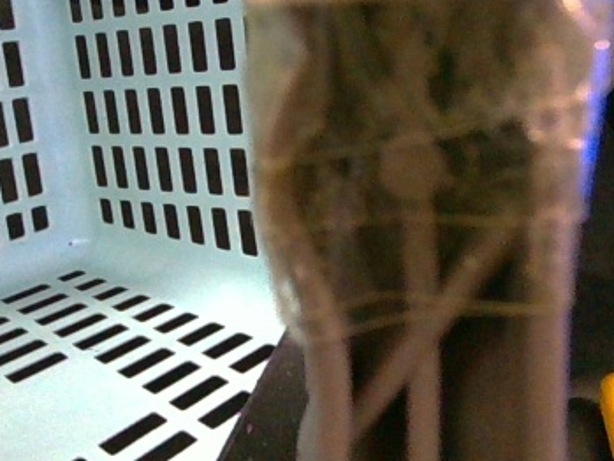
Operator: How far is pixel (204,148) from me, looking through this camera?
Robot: ~31.8 cm
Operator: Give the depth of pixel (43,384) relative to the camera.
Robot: ~26.6 cm
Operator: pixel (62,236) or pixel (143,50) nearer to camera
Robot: pixel (143,50)
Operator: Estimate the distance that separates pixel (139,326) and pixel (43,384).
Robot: ~5.0 cm
